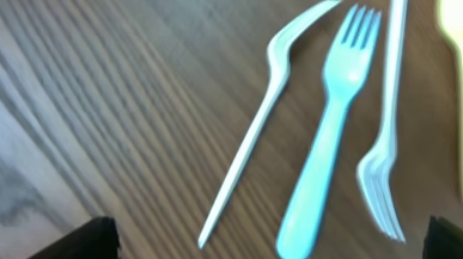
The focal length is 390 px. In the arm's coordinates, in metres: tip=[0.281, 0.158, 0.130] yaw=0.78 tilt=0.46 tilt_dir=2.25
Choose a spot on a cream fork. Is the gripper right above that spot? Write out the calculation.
Cream fork: at (279, 45)
Going straight down, the gripper lands at: (259, 153)
Error right in the image ~ 0.012 m
Error up in the image ~ 0.066 m
Image right, in the arm's axes = (cos(yaw), sin(yaw)) = (cos(0.78), sin(0.78)) = (0.711, 0.703)
Image up, in the arm's axes = (-sin(yaw), cos(yaw)) = (-0.703, 0.711)
Move = error right * image right + error up * image up = 0.012 * (0.711, 0.703) + 0.066 * (-0.703, 0.711) = (-0.038, 0.055) m
Goal = tip + move = (0.281, 0.158) + (-0.038, 0.055) = (0.243, 0.213) m
Length of the move = sqrt((-0.038)**2 + 0.055**2) = 0.067 m
Lined up (within 0.02 m)? 0.067 >= 0.02, so no
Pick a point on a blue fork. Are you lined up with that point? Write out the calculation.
Blue fork: at (348, 60)
Going straight down, the gripper lands at: (259, 153)
Error right in the image ~ 0.054 m
Error up in the image ~ 0.058 m
Image right, in the arm's axes = (cos(yaw), sin(yaw)) = (cos(0.78), sin(0.78)) = (0.711, 0.703)
Image up, in the arm's axes = (-sin(yaw), cos(yaw)) = (-0.703, 0.711)
Move = error right * image right + error up * image up = 0.054 * (0.711, 0.703) + 0.058 * (-0.703, 0.711) = (-0.002, 0.079) m
Goal = tip + move = (0.281, 0.158) + (-0.002, 0.079) = (0.279, 0.237) m
Length of the move = sqrt((-0.002)**2 + 0.079**2) = 0.079 m
Lined up (within 0.02 m)? 0.079 >= 0.02, so no
